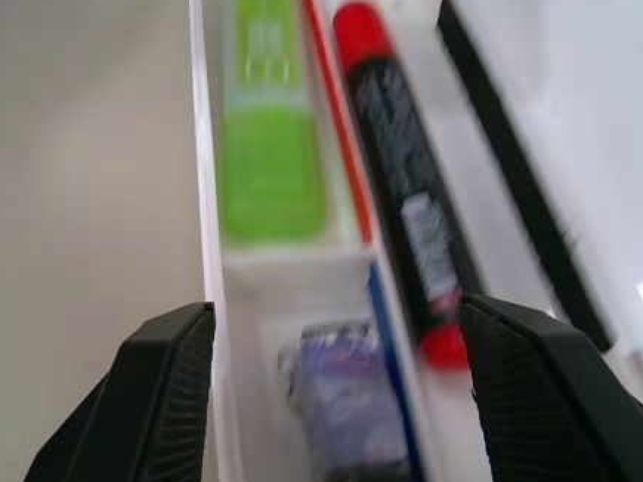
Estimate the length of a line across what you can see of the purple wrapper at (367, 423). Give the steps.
Real size ≈ 2.3 cm
Opposite edges: (306, 441), (401, 414)
Size in pixels = √((401 − 306)² + (441 − 414)²) = 99 px
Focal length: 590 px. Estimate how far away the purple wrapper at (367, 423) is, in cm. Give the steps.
Depth = focal length × real size / size in pixels = 590 × 2.3 / 99 = 13.7 cm
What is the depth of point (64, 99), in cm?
19.9
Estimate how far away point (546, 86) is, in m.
0.19
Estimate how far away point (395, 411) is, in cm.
13.1
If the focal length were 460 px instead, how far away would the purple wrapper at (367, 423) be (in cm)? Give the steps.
Depth = focal length × real size / size in pixels = 460 × 2.3 / 99 = 10.7 cm
